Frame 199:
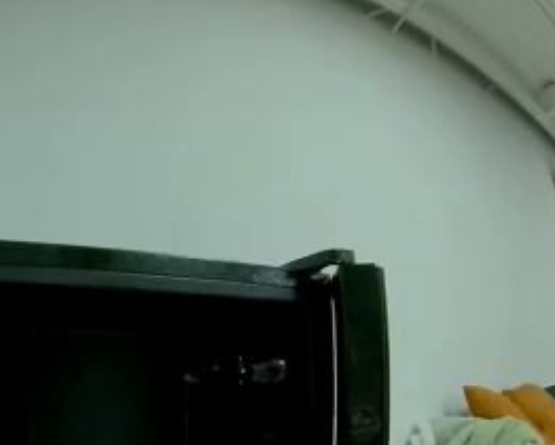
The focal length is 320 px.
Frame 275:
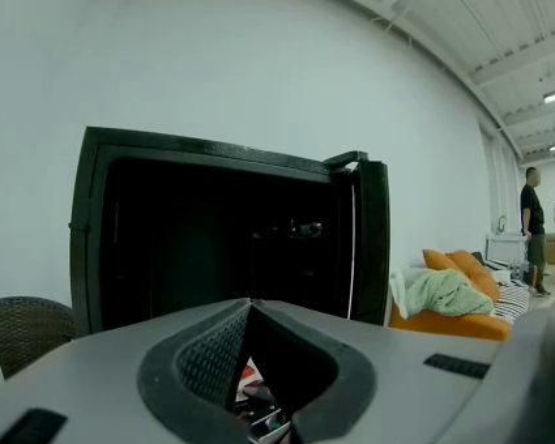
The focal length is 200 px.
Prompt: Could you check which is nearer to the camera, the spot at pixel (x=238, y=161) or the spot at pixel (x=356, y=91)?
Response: The spot at pixel (x=238, y=161) is the nearer one.

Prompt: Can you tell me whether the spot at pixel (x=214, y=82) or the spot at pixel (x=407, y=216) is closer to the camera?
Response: the spot at pixel (x=214, y=82)

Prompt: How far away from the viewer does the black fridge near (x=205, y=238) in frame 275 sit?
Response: About 19.9 inches from the camera.

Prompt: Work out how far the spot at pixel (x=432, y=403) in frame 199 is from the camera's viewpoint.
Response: 45.5 inches.

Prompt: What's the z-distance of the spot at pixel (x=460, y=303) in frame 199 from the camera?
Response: 55.2 inches, roughly.

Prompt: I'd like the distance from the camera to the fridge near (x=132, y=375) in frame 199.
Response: 17.9 inches from the camera.

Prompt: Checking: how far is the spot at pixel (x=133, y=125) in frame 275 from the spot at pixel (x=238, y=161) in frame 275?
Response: Looks like 28.2 inches.

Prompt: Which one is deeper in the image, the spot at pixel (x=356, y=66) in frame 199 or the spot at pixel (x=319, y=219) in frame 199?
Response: The spot at pixel (x=356, y=66) in frame 199 lies farther out.

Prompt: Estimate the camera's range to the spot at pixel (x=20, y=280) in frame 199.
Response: It's 7.2 inches away.

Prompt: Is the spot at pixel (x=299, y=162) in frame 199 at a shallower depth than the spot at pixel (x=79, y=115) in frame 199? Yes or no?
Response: no

